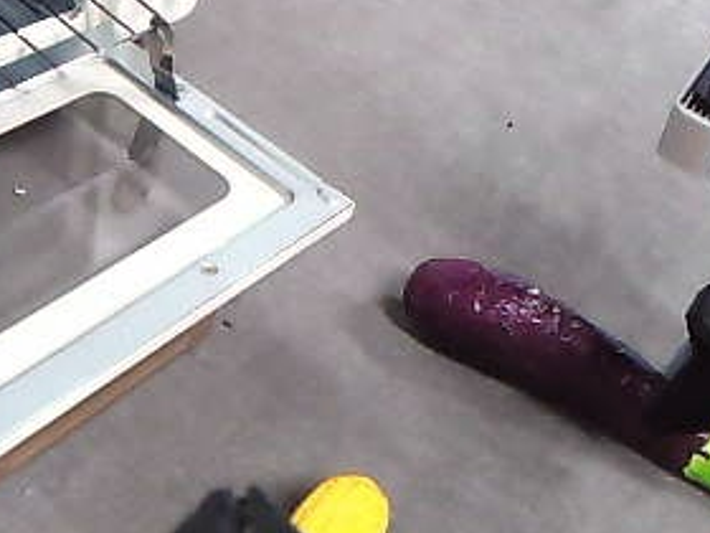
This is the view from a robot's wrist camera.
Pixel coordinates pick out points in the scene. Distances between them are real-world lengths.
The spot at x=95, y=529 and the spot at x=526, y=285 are 22.5 centimetres apart.
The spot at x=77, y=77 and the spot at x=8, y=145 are 4.9 centimetres apart.
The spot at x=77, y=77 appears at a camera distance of 53.5 centimetres.
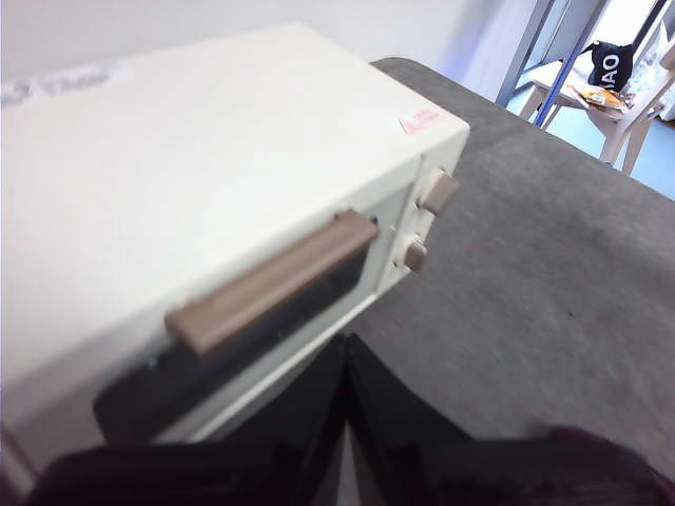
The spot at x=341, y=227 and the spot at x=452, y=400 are 23.5 centimetres apart.
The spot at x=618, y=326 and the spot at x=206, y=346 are 49.6 centimetres apart.
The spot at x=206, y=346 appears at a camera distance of 22.4 centimetres.
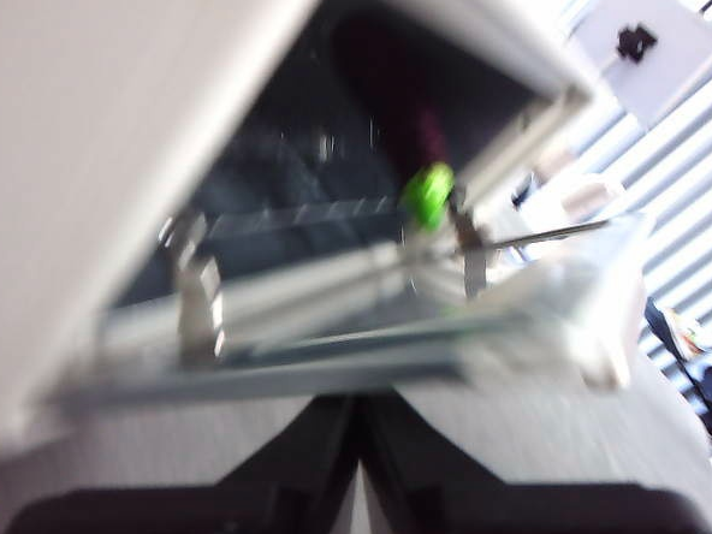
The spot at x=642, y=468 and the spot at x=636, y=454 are 1.9 centimetres apart.
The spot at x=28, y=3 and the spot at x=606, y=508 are 13.9 centimetres apart.
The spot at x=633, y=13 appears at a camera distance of 114.2 centimetres.
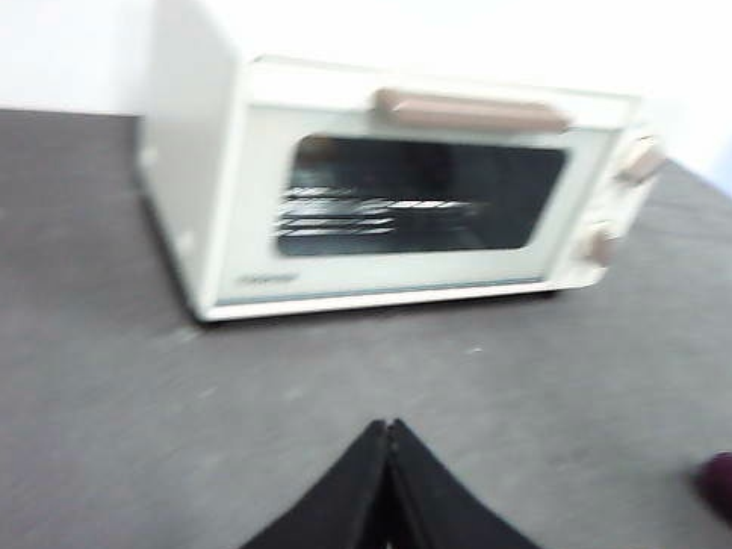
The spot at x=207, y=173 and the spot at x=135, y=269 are 14.2 centimetres apart.
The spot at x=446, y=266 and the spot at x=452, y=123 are 15.0 centimetres apart.
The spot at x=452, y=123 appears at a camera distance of 40.5 centimetres.
